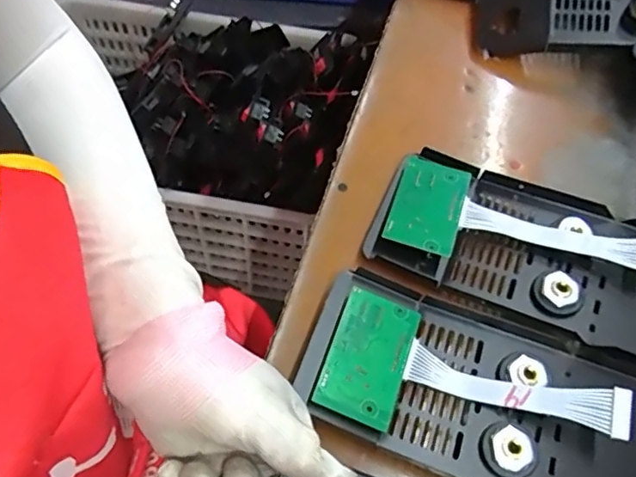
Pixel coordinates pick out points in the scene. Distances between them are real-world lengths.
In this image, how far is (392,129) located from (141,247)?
24.1 centimetres

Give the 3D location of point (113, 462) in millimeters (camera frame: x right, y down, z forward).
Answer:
(-115, 126, 307)

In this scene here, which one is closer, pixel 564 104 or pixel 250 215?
pixel 564 104

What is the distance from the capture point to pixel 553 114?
47.6 centimetres

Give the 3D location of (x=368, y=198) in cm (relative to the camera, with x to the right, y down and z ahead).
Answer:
(3.5, -2.8, 40.8)

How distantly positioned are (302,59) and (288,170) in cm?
24.8

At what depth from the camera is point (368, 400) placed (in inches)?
12.28

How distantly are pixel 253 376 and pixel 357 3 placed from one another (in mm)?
1268

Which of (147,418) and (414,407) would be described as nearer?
(147,418)

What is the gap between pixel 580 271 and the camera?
37.6cm

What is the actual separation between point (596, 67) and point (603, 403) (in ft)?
0.951

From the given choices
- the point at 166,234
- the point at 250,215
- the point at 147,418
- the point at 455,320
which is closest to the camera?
the point at 147,418

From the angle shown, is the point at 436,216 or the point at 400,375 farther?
the point at 436,216

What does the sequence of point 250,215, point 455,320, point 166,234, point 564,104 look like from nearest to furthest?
point 166,234, point 455,320, point 564,104, point 250,215

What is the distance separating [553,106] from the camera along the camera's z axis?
481 millimetres

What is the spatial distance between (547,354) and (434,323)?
0.068 meters

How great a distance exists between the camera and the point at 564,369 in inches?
13.60

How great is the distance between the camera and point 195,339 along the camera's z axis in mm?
257

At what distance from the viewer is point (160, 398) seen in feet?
0.852

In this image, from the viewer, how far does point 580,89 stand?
481 millimetres

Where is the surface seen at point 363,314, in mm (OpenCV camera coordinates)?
(27, 45, 335)

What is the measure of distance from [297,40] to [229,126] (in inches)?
12.16

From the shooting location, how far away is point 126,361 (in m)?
0.265
